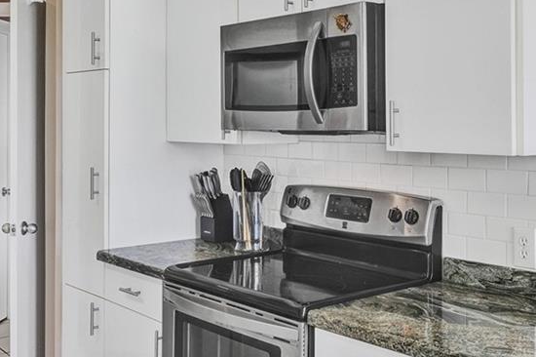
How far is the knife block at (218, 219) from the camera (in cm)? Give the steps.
Edges: (218, 194), (218, 244)
Physical size ≈ 22.6 cm
Size in pixels = 244 - 194 = 50 px
Focal length ≈ 690 px
Distance from the camera = focal length · physical size / size in pixels = 690 · 22.6 / 50 = 311.9 cm
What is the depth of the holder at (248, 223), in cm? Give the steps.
Edges: (243, 188), (246, 250)
Physical size ≈ 27.2 cm
Size in pixels = √((246 - 243)² + (250 - 188)²) = 62 px
Distance from the camera = focal length · physical size / size in pixels = 690 · 27.2 / 62 = 302.7 cm
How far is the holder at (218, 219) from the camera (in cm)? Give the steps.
Edges: (217, 195), (216, 244)
Physical size ≈ 22.4 cm
Size in pixels = √((217 - 216)² + (244 - 195)²) = 49 px
Distance from the camera = focal length · physical size / size in pixels = 690 · 22.4 / 49 = 315.4 cm
